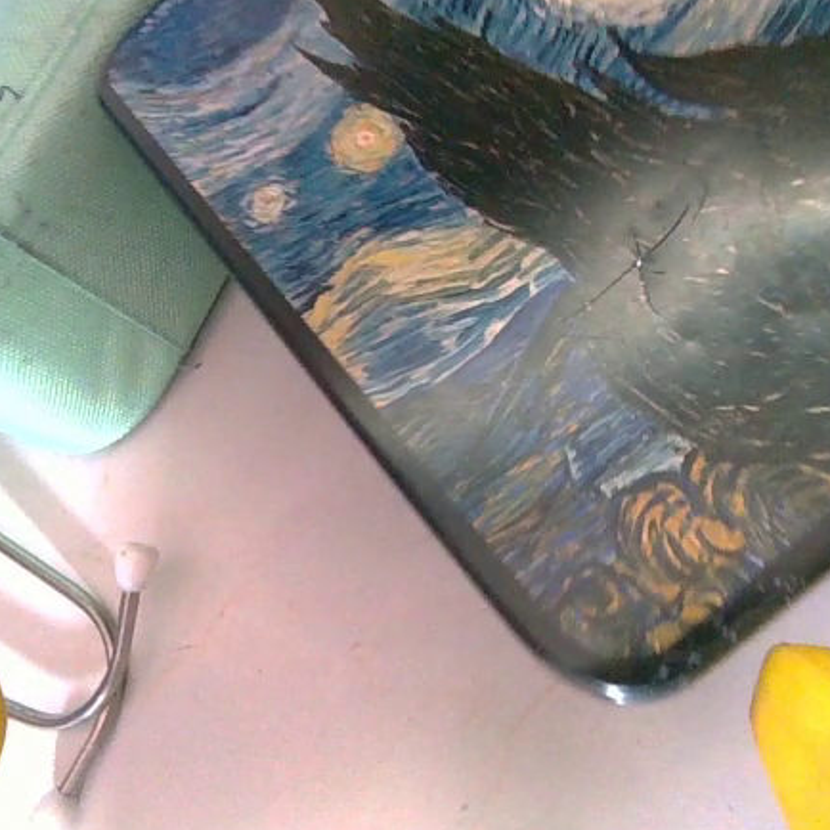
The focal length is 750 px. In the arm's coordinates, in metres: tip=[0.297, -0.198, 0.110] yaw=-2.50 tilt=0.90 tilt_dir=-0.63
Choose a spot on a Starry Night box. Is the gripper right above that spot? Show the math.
Starry Night box: pixel (553, 333)
Where the gripper would land: (519, 704)
Gap right in the image ~ 0.027 m
Gap up in the image ~ 0.049 m
Image right, in the arm's axes = (cos(yaw), sin(yaw)) = (cos(-2.50), sin(-2.50)) = (-0.801, -0.598)
Image up, in the arm's axes = (-sin(yaw), cos(yaw)) = (0.598, -0.801)
Move = gap right * image right + gap up * image up = 0.027 * (-0.801, -0.598) + 0.049 * (0.598, -0.801) = (0.008, -0.055) m
New position = tip + move = (0.297, -0.198) + (0.008, -0.055) = (0.305, -0.253) m
Distance to move = sqrt(0.008**2 + (-0.055)**2) = 0.056 m
Lined up (within 0.02 m)? 0.056 >= 0.02, so no
